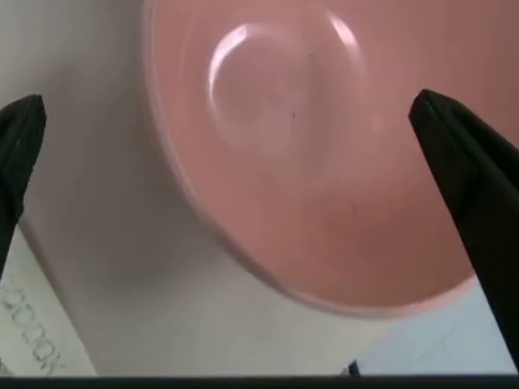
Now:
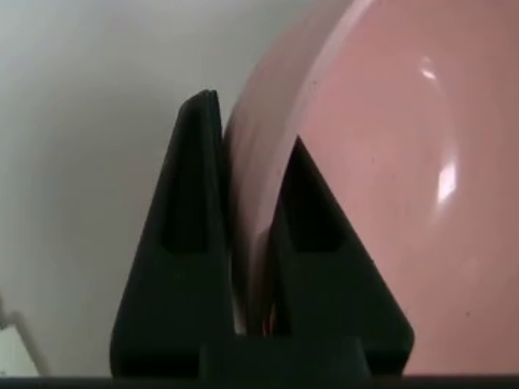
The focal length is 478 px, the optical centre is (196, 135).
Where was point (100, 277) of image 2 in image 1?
[88, 147]
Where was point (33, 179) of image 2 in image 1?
[13, 41]
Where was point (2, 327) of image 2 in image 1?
out of view
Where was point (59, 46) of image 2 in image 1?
out of view
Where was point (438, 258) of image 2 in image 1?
hidden
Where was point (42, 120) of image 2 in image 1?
out of view
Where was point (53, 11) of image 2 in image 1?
out of view
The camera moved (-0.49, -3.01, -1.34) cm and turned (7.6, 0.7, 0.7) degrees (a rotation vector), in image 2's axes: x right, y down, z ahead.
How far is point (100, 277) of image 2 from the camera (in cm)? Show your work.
Same point in image 1: (88, 147)
Lens distortion: small
With the camera's turn undone = (88, 147) rotated by (-7.6, -0.7, -0.7) degrees = (81, 213)
Shift in y = 213 − 277 = -64 px
Pixels from centre = 213 − 135 = 78 px
Depth = (focal length × move down − pixels from centre × move ahead) / shift = (478 × (-3.01) − 78 × (-1.34)) / (-64) = (-1438.78 − (-104.52)) / (-64) = -1334.26 / (-64) = 20.8 cm
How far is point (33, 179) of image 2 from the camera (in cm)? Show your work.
Same point in image 1: (13, 41)
Lens distortion: small
With the camera's turn undone = (13, 41) rotated by (-7.6, -0.7, -0.7) degrees = (9, 107)
Shift in y = 107 − 179 = -72 px
Pixels from centre = 107 − 135 = -28 px
Depth = (focal length × move down − pixels from centre × move ahead) / shift = (478 × (-3.01) − (-28) × (-1.34)) / (-72) = (-1438.78 − 37.52) / (-72) = -1476.3 / (-72) = 20.5 cm
